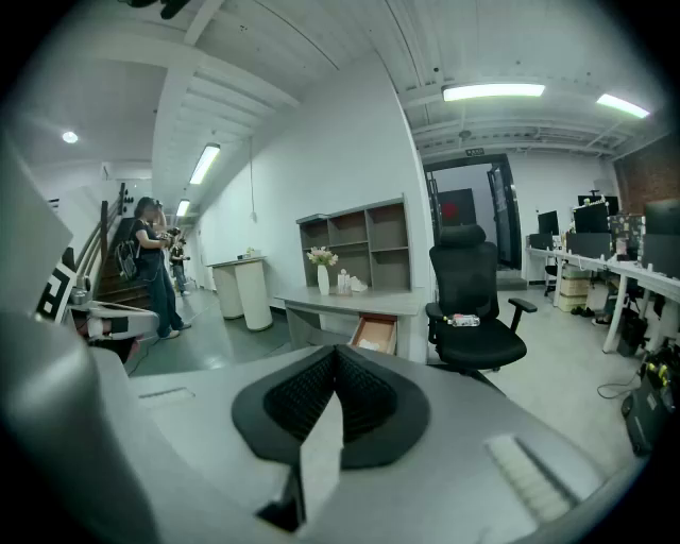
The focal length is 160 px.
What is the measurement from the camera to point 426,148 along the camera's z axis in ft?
7.574

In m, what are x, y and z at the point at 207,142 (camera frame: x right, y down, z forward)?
(-1.833, -1.771, 1.562)

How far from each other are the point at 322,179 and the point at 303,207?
32.3 cm

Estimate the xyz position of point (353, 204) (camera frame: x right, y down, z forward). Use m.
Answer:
(0.122, -0.475, 1.162)

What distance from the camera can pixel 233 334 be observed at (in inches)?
57.41

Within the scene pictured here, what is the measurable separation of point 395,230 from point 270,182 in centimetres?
153.3

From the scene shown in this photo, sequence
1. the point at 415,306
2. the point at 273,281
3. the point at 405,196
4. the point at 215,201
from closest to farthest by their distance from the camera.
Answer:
the point at 415,306 < the point at 405,196 < the point at 273,281 < the point at 215,201

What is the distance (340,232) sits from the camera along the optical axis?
125.8 cm

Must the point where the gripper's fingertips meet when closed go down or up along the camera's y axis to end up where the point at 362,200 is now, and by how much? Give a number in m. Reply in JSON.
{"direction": "up", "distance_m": 0.543}

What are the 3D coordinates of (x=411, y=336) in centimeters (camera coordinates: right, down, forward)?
(53.4, 49.2, 104.2)

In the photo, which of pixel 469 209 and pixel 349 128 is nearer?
pixel 349 128

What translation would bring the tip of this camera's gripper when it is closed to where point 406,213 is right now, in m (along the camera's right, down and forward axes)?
(0.409, -0.370, 0.760)

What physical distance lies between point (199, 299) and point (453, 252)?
4.438m

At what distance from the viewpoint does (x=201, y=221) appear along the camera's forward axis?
3645mm

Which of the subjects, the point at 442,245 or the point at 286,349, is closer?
the point at 442,245

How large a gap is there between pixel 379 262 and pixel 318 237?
583 millimetres

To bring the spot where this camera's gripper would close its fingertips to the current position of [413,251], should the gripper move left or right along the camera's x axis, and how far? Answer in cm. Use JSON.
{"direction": "right", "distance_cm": 50.3}

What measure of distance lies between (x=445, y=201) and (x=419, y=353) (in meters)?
3.418

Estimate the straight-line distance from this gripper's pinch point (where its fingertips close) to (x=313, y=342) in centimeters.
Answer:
133.1

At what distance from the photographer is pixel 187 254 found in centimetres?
395.1

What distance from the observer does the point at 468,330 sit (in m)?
0.797

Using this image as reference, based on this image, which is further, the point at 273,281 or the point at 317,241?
the point at 273,281

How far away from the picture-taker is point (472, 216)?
278.0 cm

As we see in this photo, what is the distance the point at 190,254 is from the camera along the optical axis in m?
3.983

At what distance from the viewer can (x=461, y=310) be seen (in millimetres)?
987

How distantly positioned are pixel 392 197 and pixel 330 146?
0.721 metres

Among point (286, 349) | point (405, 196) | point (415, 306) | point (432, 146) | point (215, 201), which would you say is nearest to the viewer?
point (415, 306)
